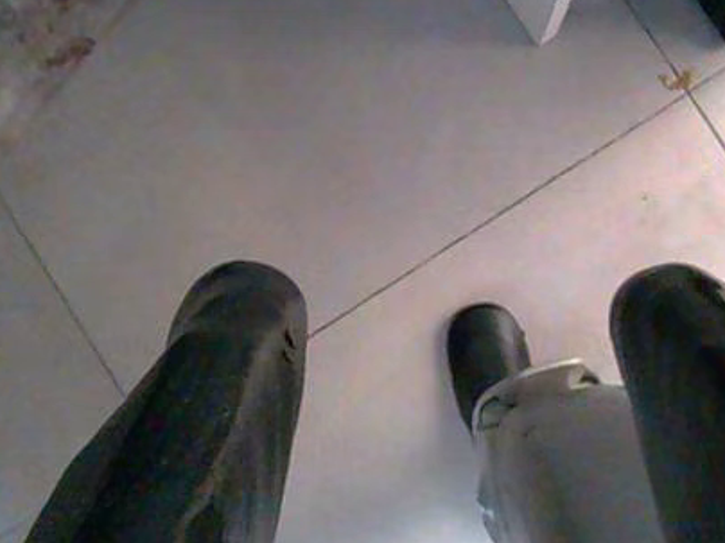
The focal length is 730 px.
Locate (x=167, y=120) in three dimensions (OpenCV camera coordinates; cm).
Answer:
(-17.1, -13.4, 65.9)

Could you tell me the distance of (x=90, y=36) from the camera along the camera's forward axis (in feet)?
2.19

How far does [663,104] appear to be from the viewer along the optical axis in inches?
23.37

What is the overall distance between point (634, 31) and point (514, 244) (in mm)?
206

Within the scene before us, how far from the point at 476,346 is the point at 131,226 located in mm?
323

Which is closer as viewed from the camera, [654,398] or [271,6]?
[654,398]

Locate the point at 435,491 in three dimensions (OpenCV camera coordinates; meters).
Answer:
(0.063, 0.190, 0.628)

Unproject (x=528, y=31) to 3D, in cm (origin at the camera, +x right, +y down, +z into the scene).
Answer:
(14.0, -20.3, 60.1)

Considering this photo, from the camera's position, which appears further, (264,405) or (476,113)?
(476,113)

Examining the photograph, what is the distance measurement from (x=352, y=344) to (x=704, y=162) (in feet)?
1.11

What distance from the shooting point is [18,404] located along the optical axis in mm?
689

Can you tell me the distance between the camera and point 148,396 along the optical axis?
71 millimetres

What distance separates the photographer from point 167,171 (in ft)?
2.17

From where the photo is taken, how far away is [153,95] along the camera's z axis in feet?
2.17

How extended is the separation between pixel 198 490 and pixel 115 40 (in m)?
0.68

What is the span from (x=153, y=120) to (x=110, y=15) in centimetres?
10.3

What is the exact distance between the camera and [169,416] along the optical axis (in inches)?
2.68

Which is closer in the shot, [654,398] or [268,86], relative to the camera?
[654,398]

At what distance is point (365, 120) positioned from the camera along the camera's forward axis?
62.7 centimetres

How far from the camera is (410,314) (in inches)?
24.75

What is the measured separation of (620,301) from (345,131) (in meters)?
0.55
